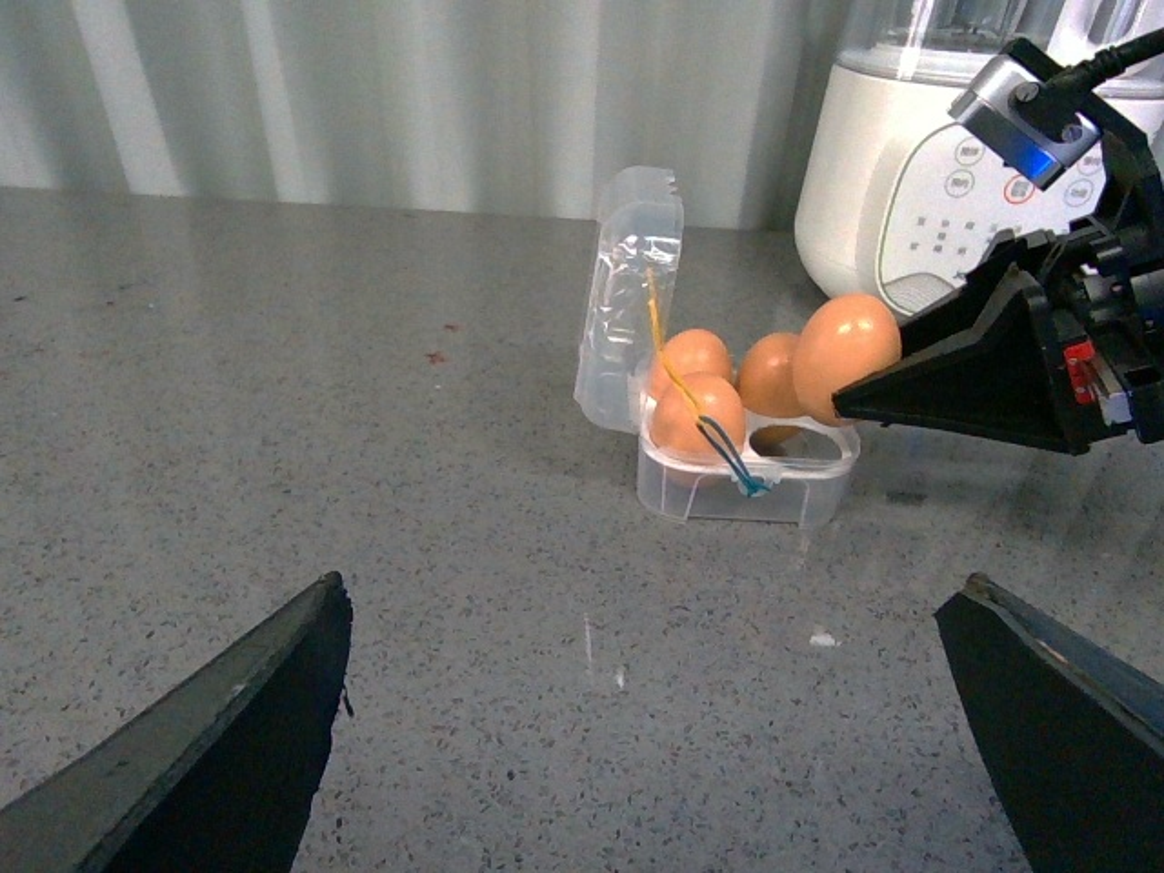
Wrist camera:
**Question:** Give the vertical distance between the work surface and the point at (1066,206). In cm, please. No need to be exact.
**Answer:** approximately 11 centimetres

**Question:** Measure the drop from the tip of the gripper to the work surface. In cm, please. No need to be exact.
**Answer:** approximately 13 centimetres

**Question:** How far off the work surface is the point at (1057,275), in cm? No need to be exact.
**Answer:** approximately 13 centimetres

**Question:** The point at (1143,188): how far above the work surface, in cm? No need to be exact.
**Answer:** approximately 16 centimetres

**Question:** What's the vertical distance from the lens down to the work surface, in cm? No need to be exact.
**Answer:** approximately 20 centimetres

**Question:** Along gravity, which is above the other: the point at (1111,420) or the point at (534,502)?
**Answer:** the point at (1111,420)

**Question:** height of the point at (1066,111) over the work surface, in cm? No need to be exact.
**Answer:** approximately 18 centimetres

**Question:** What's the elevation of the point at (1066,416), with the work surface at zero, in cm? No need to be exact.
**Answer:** approximately 9 centimetres

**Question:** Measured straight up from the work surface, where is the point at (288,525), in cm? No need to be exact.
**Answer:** approximately 0 centimetres

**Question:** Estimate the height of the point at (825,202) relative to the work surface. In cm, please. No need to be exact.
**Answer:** approximately 8 centimetres

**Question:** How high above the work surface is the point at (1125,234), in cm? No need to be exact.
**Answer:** approximately 14 centimetres

